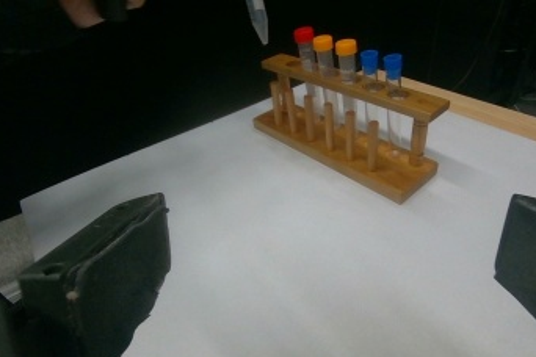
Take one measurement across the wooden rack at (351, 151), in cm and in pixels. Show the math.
Real span ≈ 10.3 cm
Edge pixels: (335, 167), (360, 75)
Span in pixels = √((360 - 335)² + (167 - 75)²) = 95 px
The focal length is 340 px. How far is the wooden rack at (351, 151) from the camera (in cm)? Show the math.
Distance = focal length × real span / span in pixels = 340 × 10.3 / 95 = 36.9 cm
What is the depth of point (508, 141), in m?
0.398
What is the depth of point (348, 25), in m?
1.331
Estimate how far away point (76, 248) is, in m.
0.064
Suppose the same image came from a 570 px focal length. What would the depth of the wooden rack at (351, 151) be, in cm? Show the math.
Distance = focal length × real span / span in pixels = 570 × 10.3 / 95 = 61.8 cm
